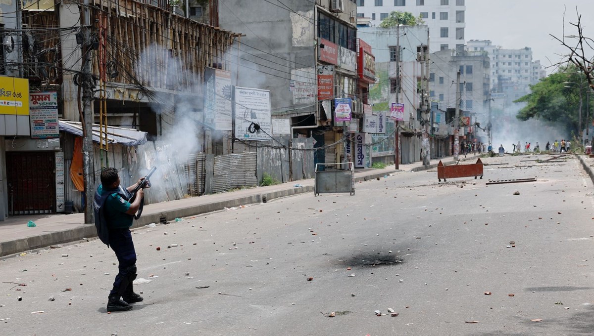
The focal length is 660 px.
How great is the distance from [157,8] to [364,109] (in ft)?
95.0

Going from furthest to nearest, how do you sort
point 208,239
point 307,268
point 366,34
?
point 366,34 → point 208,239 → point 307,268

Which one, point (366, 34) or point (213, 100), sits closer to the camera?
point (213, 100)

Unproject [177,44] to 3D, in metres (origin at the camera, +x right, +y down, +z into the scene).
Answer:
(-4.82, -5.02, 26.70)

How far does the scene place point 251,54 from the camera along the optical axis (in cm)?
4309

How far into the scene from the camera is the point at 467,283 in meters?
8.09

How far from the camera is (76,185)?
20.1m

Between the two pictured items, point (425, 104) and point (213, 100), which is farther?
point (425, 104)

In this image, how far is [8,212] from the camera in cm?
1961

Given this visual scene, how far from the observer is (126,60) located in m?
23.3

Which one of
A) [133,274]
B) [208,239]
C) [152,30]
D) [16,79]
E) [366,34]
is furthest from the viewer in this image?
[366,34]

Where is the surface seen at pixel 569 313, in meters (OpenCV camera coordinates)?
(2.68, 1.43, 6.49)

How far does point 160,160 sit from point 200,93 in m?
5.39

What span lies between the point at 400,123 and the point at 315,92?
81.2ft

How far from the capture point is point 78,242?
1487 centimetres

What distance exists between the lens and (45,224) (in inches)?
656

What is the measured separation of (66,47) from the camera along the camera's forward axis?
20453 millimetres

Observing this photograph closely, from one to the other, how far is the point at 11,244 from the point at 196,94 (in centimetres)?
1559

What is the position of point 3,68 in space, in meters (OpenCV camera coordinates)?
(-8.22, -2.78, 18.47)

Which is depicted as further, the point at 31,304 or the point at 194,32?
the point at 194,32

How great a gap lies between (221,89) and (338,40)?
67.5 feet

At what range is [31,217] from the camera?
63.1 ft

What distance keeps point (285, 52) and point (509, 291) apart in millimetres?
37057
